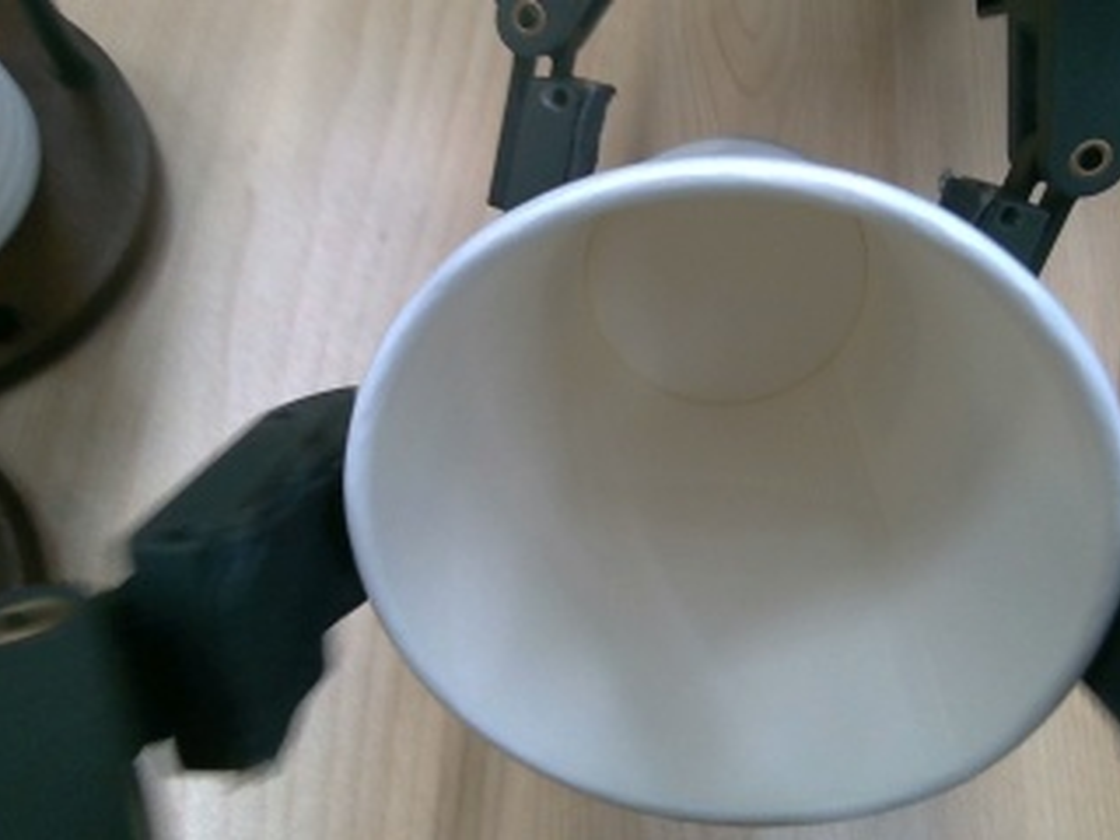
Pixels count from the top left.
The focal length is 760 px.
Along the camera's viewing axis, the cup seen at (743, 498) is 119 millimeters out.
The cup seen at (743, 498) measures 71 millimeters across.
